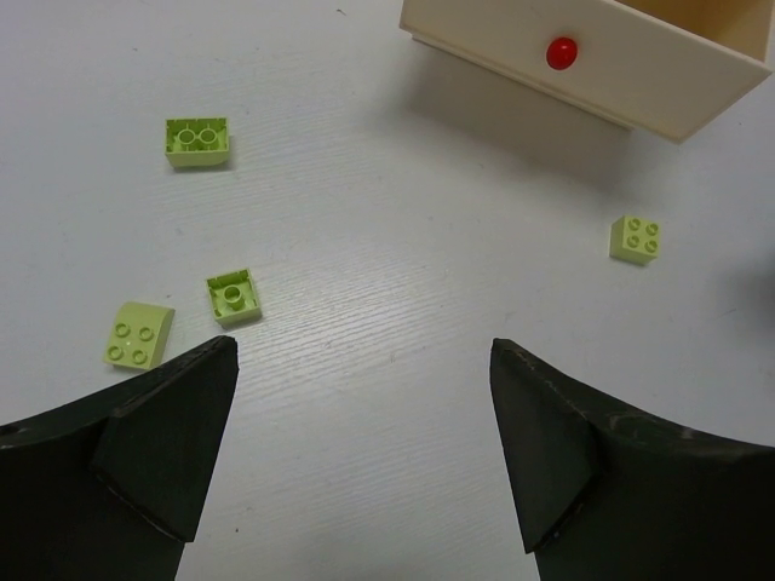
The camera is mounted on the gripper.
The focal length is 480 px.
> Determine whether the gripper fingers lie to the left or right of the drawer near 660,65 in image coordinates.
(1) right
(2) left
(2) left
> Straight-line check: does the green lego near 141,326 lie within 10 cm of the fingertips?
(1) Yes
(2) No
(2) No
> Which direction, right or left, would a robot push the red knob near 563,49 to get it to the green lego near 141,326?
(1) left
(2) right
(1) left
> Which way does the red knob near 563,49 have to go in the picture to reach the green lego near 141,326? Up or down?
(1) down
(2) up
(1) down
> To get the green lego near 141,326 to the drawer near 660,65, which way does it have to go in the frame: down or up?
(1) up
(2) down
(1) up
